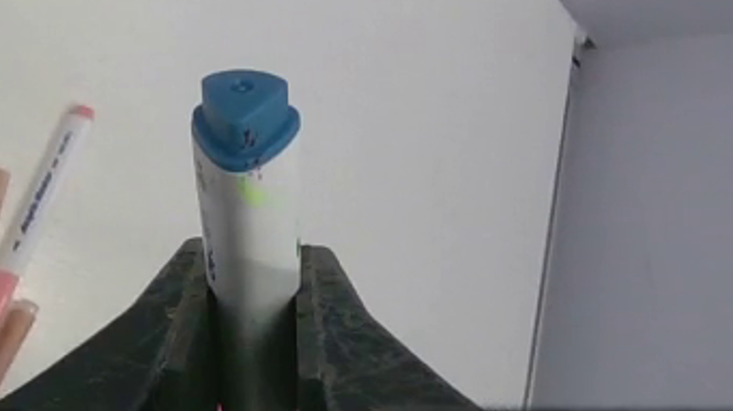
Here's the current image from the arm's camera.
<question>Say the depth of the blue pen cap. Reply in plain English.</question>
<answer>Depth: 10.3 cm.</answer>
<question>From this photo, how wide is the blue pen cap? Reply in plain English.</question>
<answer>That'd be about 1.3 cm.</answer>
